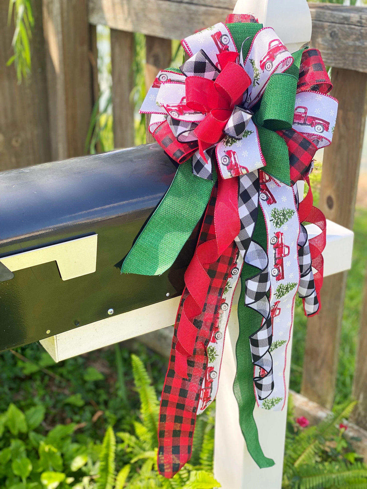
distance from the green ribbon streamer at column 245, row 357 to the solid red ribbon at column 198, row 271 (metres)	0.20
3D distance between the decorative christmas bow at column 238, row 220 and the black and white buffalo check ribbon at column 256, row 281 (metres)	0.11
the black and white buffalo check ribbon at column 256, row 281 vs the wooden fence plank at column 122, row 87 closest	black and white buffalo check ribbon
